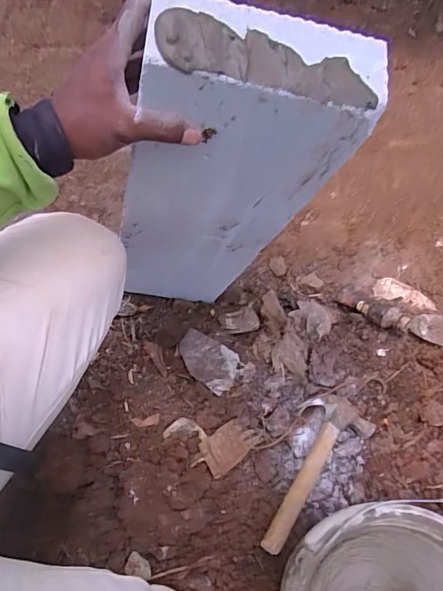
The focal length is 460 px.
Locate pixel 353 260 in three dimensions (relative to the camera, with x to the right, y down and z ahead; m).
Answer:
(0.282, -0.073, 1.012)

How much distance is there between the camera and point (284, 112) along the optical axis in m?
0.384

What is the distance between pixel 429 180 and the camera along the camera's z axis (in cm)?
110.7

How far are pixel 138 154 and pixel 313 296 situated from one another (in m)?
0.577

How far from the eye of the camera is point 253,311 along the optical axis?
87.4 centimetres

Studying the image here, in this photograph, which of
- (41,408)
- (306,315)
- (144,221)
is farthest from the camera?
(306,315)

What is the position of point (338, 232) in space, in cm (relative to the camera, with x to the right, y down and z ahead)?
(25.8, -13.8, 103.9)

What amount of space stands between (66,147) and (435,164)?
0.981 metres

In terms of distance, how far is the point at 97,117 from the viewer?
38.3 centimetres

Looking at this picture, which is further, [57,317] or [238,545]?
[238,545]

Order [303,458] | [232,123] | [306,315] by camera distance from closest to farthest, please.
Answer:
[232,123], [303,458], [306,315]

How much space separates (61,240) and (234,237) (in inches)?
9.15

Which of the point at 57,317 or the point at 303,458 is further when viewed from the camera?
the point at 303,458

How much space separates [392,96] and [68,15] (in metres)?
0.920

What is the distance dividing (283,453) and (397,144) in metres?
0.808

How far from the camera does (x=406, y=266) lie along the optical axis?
1.017 m

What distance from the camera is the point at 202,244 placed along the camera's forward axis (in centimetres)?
65.3

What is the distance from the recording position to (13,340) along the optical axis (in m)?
0.436

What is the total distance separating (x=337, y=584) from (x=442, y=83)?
1200 mm

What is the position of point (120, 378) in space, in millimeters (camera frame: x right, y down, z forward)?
(-165, 137, 732)

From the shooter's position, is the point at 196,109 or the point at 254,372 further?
the point at 254,372

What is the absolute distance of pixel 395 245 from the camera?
1.036 meters

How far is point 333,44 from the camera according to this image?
1.305 feet
